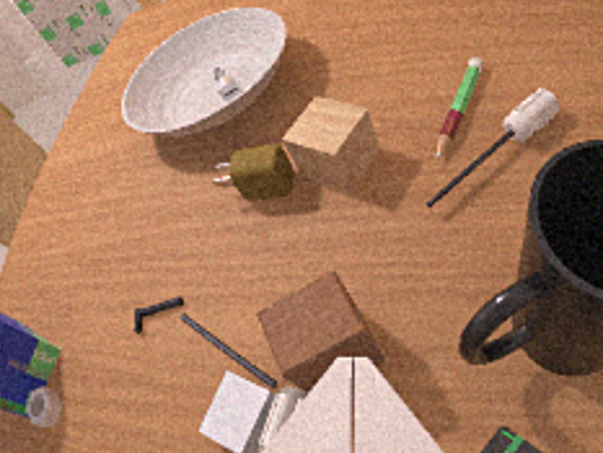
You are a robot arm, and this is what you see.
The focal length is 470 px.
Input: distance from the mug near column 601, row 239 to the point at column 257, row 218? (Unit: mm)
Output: 217 millimetres
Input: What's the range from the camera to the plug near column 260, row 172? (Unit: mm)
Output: 301 millimetres
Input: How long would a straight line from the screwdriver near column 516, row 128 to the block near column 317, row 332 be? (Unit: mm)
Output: 183 millimetres
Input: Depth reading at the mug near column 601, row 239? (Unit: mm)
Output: 205 millimetres
